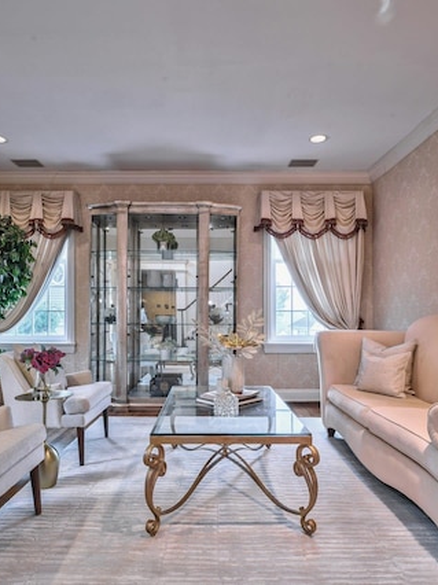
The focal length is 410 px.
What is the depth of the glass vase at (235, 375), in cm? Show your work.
Endpoints: (231, 352), (235, 394)
True span ≈ 28.6 cm
Span in pixels = √((235 - 231)² + (394 - 352)²) = 42 px
Distance from the camera = focal length × true span / span in pixels = 410 × 28.6 / 42 = 279.2 cm
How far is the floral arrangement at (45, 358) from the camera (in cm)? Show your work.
Endpoints: (19, 355), (65, 355)
True span ≈ 28.7 cm
Span in pixels = 65 - 19 = 46 px
Distance from the camera = focal length × true span / span in pixels = 410 × 28.7 / 46 = 255.8 cm
